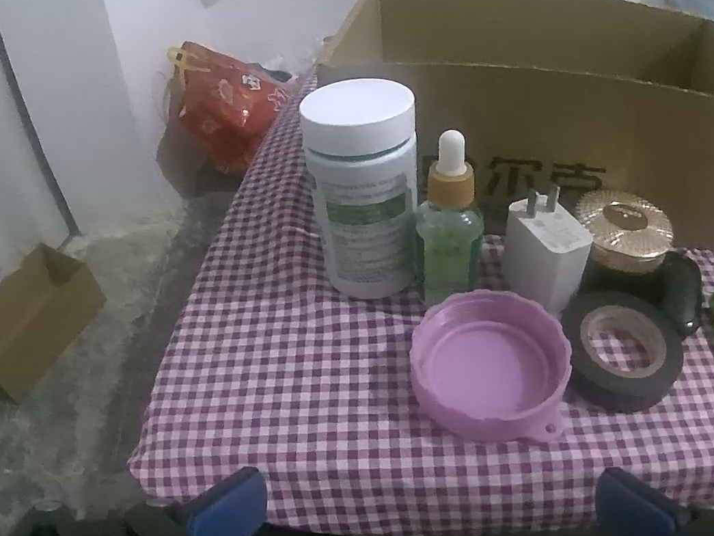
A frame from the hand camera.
**Suppose a light puff of air blows the white bottle at <362, 188> slightly toward the camera's right. Do the white bottle at <362, 188> and the pink lid end up closer together or further apart?**
Closer together.

**Zoomed in at the bottom of this image and scrolling up, which of the pink lid or the white bottle at <362, 188> comes into view first?**
The pink lid.

**Looking from the camera, should the label 'the green dropper bottle at <451, 229> is on the left of the gold-lidded black jar' be rejected?**
No.

**Measuring sideways from the gold-lidded black jar, which edge of the frame, right or left, could a ruler reach only in the longest distance?**
Left.

**Moving the pink lid only sideways to close the gap with the white bottle at <362, 188>, does it go left or right?**
Left.

